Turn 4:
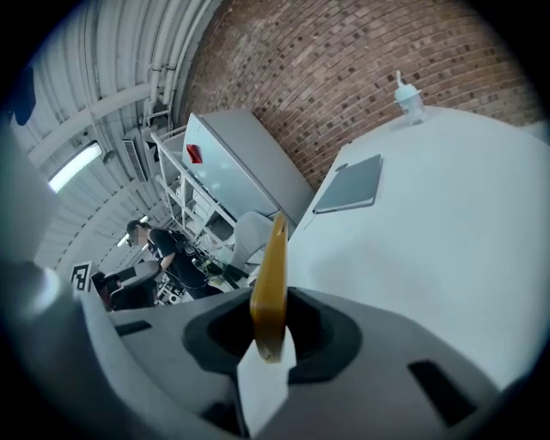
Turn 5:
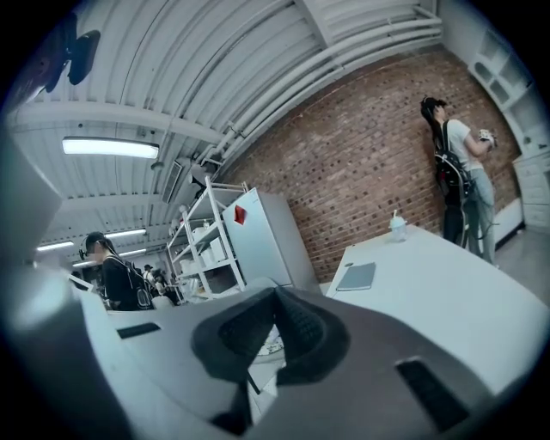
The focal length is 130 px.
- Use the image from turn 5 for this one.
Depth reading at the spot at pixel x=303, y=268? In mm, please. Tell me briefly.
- I'd say 1210 mm.
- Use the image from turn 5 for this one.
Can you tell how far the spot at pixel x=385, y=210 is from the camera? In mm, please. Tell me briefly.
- Somewhere near 1030 mm.
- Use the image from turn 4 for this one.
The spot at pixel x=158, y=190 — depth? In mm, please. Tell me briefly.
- 2975 mm.
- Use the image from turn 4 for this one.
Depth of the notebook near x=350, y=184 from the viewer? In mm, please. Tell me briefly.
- Around 292 mm.
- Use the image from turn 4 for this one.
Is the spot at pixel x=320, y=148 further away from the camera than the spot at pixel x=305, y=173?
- nope
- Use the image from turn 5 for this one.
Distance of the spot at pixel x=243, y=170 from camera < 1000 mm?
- nope
